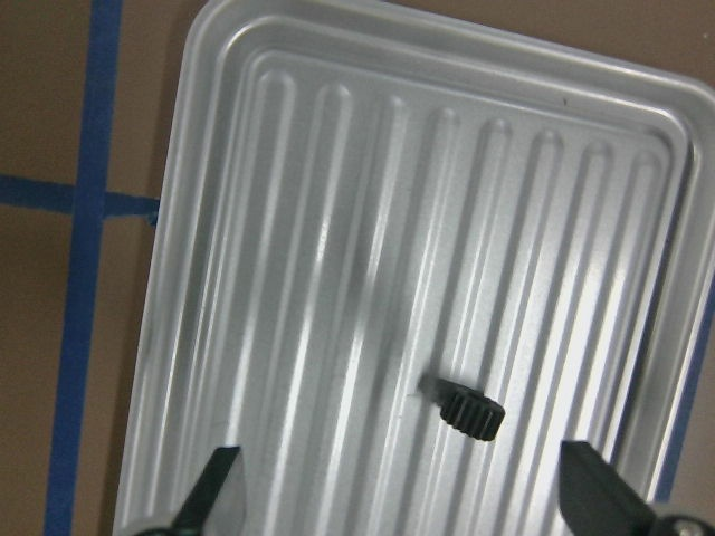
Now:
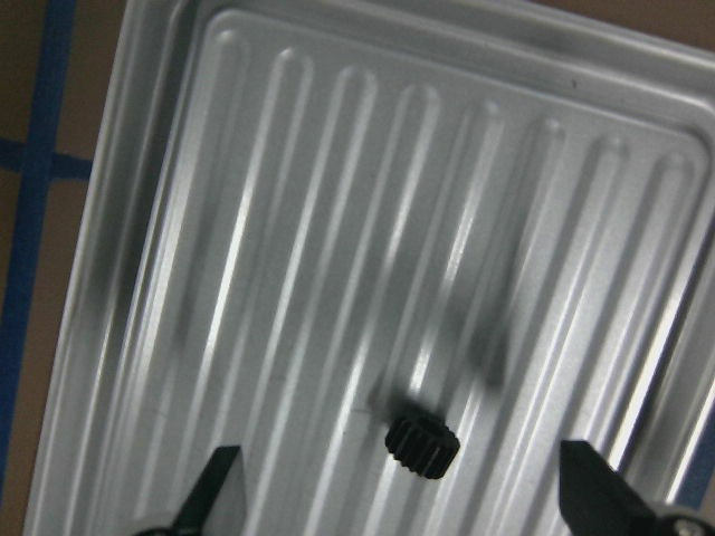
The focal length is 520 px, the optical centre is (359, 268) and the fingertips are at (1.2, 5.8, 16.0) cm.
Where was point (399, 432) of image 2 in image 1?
[455, 405]
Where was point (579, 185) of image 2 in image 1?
[576, 184]
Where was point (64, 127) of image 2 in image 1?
[114, 167]
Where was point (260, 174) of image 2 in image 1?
[310, 197]
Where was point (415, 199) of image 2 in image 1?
[446, 207]
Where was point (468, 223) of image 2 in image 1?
[491, 224]
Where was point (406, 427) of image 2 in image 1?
[460, 399]
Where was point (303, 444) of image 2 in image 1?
[365, 432]
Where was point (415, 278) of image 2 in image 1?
[450, 274]
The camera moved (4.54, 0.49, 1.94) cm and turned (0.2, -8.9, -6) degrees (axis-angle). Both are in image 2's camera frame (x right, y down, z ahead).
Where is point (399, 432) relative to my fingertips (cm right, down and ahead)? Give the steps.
Same point in image 1: (455, 405)
Lens distortion: small
Without the rotation = (455, 405) rotated by (-0.2, 8.9, 6) degrees = (526, 426)
Parallax in x = 526 - 399 = 127 px
Pixels from centre = 526 - 359 = 167 px
Depth = (focal length * move right - pixels from centre * move ahead) / parallax = (520 * 4.54 - 167 * 1.94) / 127 = (2360.8 - 323.98) / 127 = 2036.82 / 127 = 16.0 cm
Right of the camera = (x - centre x) * depth / focal length = (399 - 359) * 16.0 / 520 = 1.2 cm
Down from the camera = (y - centre y) * depth / focal length = (432 - 268) * 16.0 / 520 = 5.0 cm
Offset = (right, down, depth) - fingertips = (1.2, 5.0, 16.0) - (1.2, 5.8, 16.0) = (0.0, -0.8, 0.0) cm
Between the fingers? yes
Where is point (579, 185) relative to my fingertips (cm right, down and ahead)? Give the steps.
Same point in image 1: (576, 184)
Lens distortion: small
Without the rotation = (576, 184) rotated by (-0.2, 8.9, 6) degrees = (686, 208)
Parallax in x = 686 - 579 = 107 px
Pixels from centre = 686 - 359 = 327 px
Depth = (focal length * move right - pixels from centre * move ahead) / parallax = (520 * 4.54 - 327 * 1.94) / 107 = (2360.8 - 634.38) / 107 = 1726.42 / 107 = 16.1 cm
Right of the camera = (x - centre x) * depth / focal length = (579 - 359) * 16.1 / 520 = 6.8 cm
Down from the camera = (y - centre y) * depth / focal length = (185 - 268) * 16.1 / 520 = -2.6 cm
Offset = (right, down, depth) - fingertips = (6.8, -2.6, 16.1) - (1.2, 5.8, 16.0) = (5.6, -8.4, 0.1) cm
Between the fingers? no
